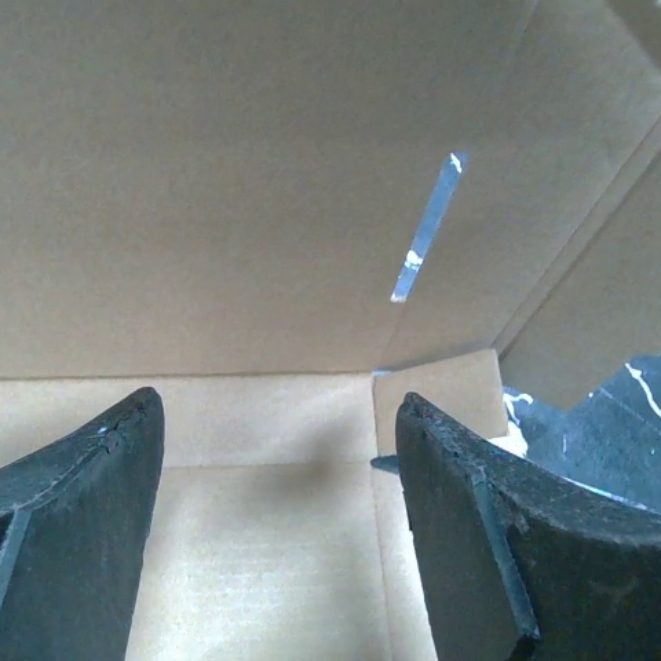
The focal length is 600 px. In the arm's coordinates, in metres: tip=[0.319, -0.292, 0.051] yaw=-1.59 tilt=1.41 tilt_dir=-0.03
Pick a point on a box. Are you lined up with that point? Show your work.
Box: pixel (72, 200)
Where the gripper would land, going straight down: (266, 452)
Offset right in the image ≈ -0.045 m
Offset up in the image ≈ 0.022 m
Image right, in the arm's axes = (cos(yaw), sin(yaw)) = (cos(-1.59), sin(-1.59)) = (-0.019, -1.000)
Image up, in the arm's axes = (-sin(yaw), cos(yaw)) = (1.000, -0.019)
Move = offset right · image right + offset up · image up = -0.045 · (-0.019, -1.000) + 0.022 · (1.000, -0.019) = (0.023, 0.045) m
New position = tip + move = (0.319, -0.292) + (0.023, 0.045) = (0.342, -0.247) m
Length of the move = √(0.023² + 0.045²) = 0.051 m
Lined up (within 0.02 m)? 0.051 ≥ 0.02, so no
